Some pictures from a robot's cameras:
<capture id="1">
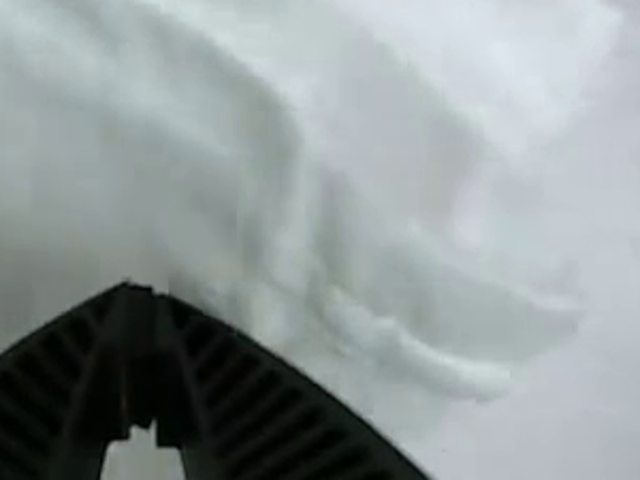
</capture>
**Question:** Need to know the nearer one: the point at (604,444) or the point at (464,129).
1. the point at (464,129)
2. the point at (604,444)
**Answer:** 1

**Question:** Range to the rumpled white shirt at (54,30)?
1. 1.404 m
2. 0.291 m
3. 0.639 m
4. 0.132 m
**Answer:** 4

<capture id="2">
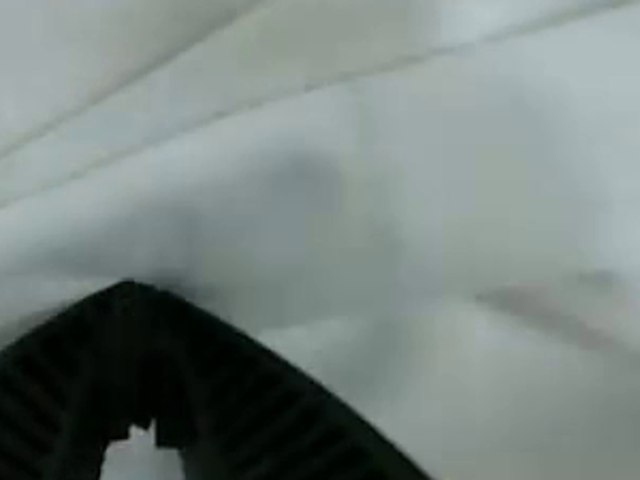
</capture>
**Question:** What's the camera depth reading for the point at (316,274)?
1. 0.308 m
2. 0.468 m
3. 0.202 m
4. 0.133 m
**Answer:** 4

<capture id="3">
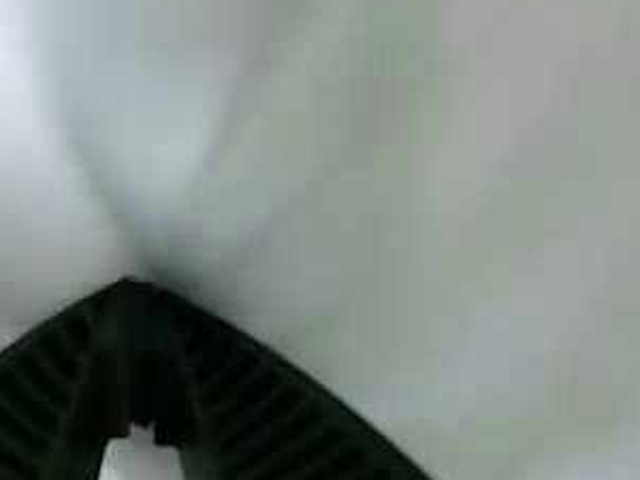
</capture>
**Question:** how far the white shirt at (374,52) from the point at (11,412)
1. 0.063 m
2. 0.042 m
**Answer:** 1

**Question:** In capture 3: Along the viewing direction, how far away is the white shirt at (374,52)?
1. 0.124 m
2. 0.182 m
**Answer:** 1

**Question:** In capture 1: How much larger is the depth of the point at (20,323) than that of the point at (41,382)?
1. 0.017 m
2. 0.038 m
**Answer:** 2

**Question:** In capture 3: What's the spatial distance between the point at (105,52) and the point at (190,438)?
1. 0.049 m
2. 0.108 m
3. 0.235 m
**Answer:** 1

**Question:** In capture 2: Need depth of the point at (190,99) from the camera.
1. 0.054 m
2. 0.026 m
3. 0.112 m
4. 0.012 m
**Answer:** 3

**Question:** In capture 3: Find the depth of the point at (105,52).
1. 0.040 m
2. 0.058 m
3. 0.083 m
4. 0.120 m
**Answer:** 4

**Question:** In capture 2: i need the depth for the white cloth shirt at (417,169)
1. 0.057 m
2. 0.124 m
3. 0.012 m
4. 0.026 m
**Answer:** 2

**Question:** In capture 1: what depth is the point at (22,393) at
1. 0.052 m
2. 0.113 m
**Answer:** 2

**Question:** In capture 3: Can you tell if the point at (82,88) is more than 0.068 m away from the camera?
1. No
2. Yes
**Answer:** 2

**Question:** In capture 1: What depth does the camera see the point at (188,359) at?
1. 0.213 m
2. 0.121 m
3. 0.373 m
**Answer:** 2

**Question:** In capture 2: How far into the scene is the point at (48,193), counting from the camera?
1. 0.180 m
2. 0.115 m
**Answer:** 2

